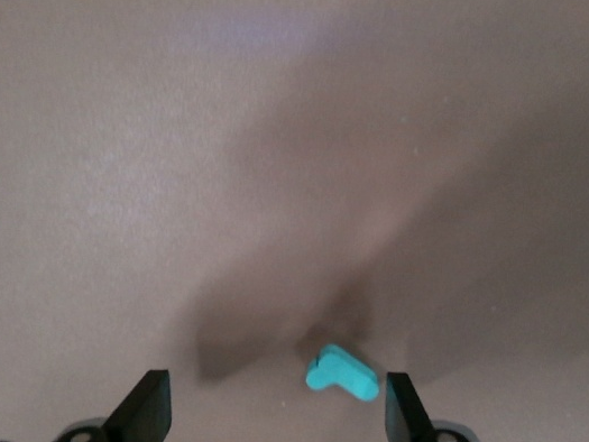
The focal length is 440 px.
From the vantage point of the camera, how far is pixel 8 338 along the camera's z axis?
17.2cm

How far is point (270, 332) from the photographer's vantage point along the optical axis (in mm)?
163

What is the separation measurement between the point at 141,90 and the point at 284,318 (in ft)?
0.311

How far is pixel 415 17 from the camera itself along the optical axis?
139 mm

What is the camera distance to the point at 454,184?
0.148 meters

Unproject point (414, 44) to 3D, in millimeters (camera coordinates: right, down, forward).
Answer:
(39, -58, 141)

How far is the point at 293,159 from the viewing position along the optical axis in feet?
0.494

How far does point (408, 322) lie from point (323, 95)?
0.087 metres

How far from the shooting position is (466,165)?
0.147 metres

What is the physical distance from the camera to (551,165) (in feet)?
0.474

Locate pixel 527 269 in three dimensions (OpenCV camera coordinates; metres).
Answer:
(0.084, 0.018, 0.152)

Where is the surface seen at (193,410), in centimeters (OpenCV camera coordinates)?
(-4.0, 7.5, 17.2)

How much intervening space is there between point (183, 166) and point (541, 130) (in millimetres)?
123

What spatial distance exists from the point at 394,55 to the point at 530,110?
0.049 meters

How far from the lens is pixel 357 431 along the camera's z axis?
0.169m

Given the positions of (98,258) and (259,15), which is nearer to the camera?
(259,15)

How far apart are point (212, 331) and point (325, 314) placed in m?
0.044

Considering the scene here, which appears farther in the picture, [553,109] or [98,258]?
[98,258]

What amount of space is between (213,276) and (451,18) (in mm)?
119

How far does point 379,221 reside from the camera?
15.2 centimetres
